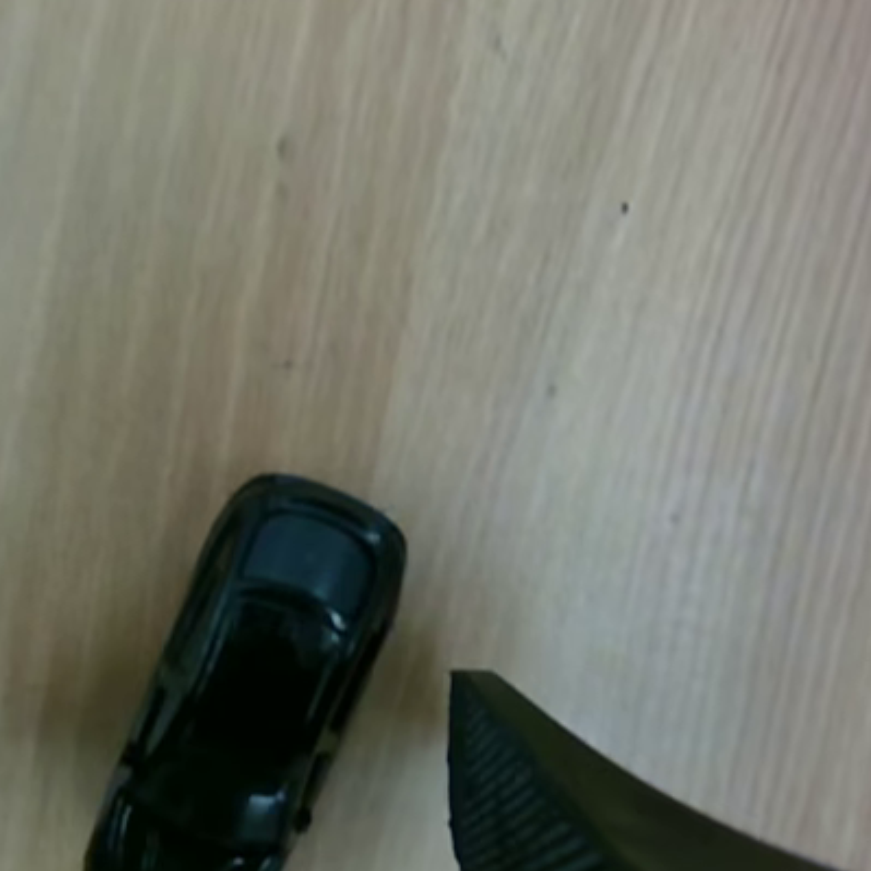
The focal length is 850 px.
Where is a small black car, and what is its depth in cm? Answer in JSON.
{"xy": [252, 738], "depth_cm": 11.3}
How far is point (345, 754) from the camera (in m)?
0.133
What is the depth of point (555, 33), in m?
0.127
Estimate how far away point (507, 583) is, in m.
0.132
